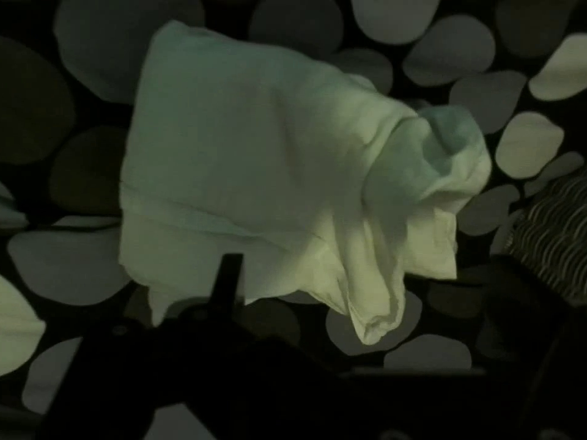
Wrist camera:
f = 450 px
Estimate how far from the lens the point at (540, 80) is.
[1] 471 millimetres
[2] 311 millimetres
[2] 311 millimetres
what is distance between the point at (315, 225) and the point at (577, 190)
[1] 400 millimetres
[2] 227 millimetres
[2] 227 millimetres
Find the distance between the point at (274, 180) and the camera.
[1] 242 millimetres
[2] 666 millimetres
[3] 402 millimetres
[1] 242 millimetres
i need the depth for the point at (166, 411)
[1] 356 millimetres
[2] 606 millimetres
[1] 356 millimetres
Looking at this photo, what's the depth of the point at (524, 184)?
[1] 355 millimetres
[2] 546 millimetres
[1] 355 millimetres
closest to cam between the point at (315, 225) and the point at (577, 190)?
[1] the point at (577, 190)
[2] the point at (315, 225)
[2] the point at (315, 225)
